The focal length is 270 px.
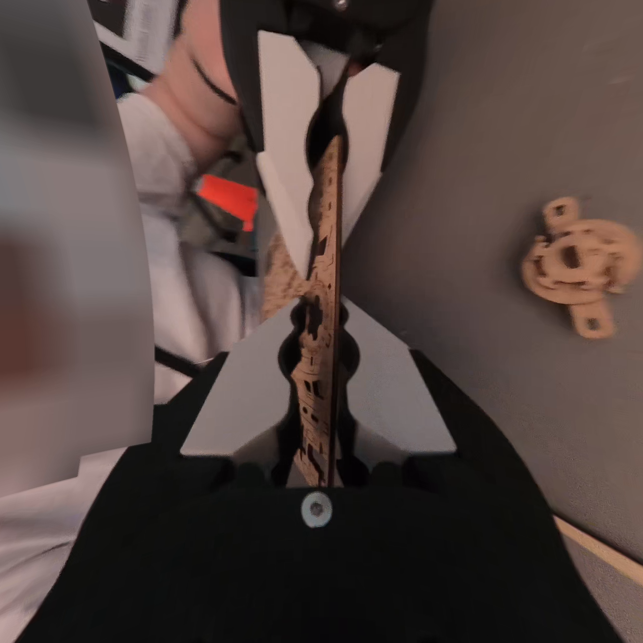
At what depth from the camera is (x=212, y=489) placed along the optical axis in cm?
5.8

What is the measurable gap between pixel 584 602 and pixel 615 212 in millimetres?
125

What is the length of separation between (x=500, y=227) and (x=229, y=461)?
15.0 cm

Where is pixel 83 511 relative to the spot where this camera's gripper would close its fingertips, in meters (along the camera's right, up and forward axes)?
(-0.193, -0.169, 0.068)

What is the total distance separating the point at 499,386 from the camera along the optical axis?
0.124 metres

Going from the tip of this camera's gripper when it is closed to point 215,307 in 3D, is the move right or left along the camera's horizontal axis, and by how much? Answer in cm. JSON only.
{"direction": "left", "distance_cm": 12.6}

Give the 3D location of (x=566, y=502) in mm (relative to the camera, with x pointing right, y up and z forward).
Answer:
(94, -69, 103)

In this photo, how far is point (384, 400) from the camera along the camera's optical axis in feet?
0.252

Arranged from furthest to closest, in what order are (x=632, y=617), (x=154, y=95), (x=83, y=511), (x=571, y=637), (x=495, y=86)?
(x=154, y=95) → (x=83, y=511) → (x=495, y=86) → (x=632, y=617) → (x=571, y=637)

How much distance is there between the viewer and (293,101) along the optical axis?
0.115 m

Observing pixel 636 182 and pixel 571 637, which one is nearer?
pixel 571 637

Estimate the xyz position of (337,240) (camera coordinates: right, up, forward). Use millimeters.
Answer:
(7, 36, 121)

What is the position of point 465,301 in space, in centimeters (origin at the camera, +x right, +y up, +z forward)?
(7.4, 1.0, 13.9)

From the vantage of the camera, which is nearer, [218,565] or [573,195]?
[218,565]

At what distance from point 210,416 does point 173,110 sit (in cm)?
36.9

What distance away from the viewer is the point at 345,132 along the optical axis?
0.129 metres

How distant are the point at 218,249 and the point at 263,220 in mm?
1958

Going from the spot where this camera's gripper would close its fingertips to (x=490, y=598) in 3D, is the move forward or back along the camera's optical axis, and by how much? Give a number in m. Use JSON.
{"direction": "back", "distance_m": 0.113}

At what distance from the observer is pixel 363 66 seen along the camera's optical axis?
12.8 centimetres

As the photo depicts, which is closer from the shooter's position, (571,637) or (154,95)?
(571,637)

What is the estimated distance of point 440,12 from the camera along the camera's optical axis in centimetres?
16.7

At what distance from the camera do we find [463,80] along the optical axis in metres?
0.152

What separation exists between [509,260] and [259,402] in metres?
0.128

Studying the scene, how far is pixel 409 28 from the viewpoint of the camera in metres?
0.119

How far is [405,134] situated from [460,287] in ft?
0.370

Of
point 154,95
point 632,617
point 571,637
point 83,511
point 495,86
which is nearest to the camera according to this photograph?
point 571,637

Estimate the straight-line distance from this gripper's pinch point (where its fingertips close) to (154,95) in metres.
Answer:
0.331
